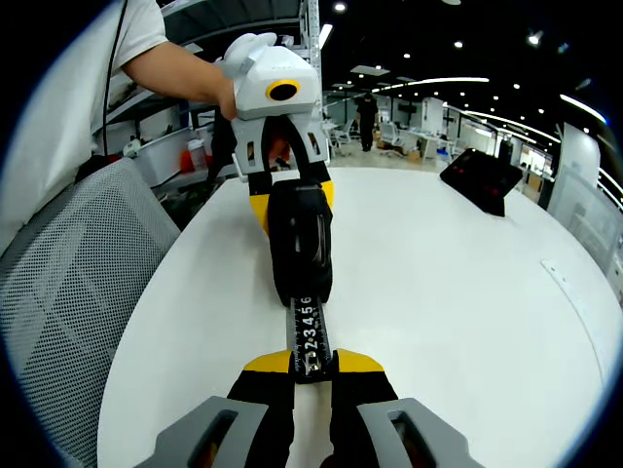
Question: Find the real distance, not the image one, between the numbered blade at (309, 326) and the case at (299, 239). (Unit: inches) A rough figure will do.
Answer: 2

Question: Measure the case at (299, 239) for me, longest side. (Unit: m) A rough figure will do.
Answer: 0.09

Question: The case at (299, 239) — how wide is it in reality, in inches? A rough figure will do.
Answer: 2

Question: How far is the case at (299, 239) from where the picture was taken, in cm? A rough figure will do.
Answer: 14

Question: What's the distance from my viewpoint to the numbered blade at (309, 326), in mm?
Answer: 130

